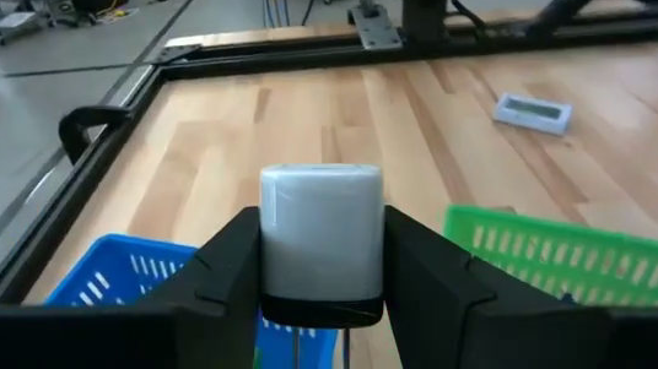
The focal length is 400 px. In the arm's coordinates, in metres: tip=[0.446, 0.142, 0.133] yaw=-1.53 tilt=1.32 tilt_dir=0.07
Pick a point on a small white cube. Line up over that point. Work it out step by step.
Small white cube: pixel (322, 228)
Going straight down, the gripper lands: below the image
Offset right in the image ≈ -0.001 m
Offset up in the image ≈ -0.019 m, after correcting for the viewing angle (in raw pixels, the point is above the landing spot)
Image right, in the arm's axes = (cos(yaw), sin(yaw)) = (cos(-1.53), sin(-1.53)) = (0.041, -0.999)
Image up, in the arm's axes = (-sin(yaw), cos(yaw)) = (0.999, 0.041)
Move = offset right × image right + offset up × image up = -0.001 × (0.041, -0.999) + (-0.019) × (0.999, 0.041) = (-0.019, 0.000) m
New position = tip + move = (0.446, 0.142) + (-0.019, 0.000) = (0.427, 0.142) m
Distance to move = √((-0.019)² + 0.000²) = 0.019 m
Already lined up (within 0.02 m)? 0.019 < 0.02, so yes
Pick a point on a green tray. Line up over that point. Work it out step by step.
Green tray: pixel (559, 259)
Going straight down, the gripper lands: below the image
Offset right in the image ≈ 0.129 m
Offset up in the image ≈ 0.067 m
Image right, in the arm's axes = (cos(yaw), sin(yaw)) = (cos(-1.53), sin(-1.53)) = (0.041, -0.999)
Image up, in the arm's axes = (-sin(yaw), cos(yaw)) = (0.999, 0.041)
Move = offset right × image right + offset up × image up = 0.129 × (0.041, -0.999) + 0.067 × (0.999, 0.041) = (0.072, -0.126) m
New position = tip + move = (0.446, 0.142) + (0.072, -0.126) = (0.518, 0.016) m
Distance to move = √(0.072² + (-0.126)²) = 0.145 m
Already lined up (within 0.02 m)? 0.145 ≥ 0.02, so no
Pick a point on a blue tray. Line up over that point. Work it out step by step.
Blue tray: pixel (129, 285)
Going straight down, the gripper lands: below the image
Offset right in the image ≈ -0.120 m
Offset up in the image ≈ 0.074 m
Image right, in the arm's axes = (cos(yaw), sin(yaw)) = (cos(-1.53), sin(-1.53)) = (0.041, -0.999)
Image up, in the arm's axes = (-sin(yaw), cos(yaw)) = (0.999, 0.041)
Move = offset right × image right + offset up × image up = -0.120 × (0.041, -0.999) + 0.074 × (0.999, 0.041) = (0.069, 0.123) m
New position = tip + move = (0.446, 0.142) + (0.069, 0.123) = (0.515, 0.265) m
Distance to move = √(0.069² + 0.123²) = 0.141 m
Already lined up (within 0.02 m)? 0.141 ≥ 0.02, so no
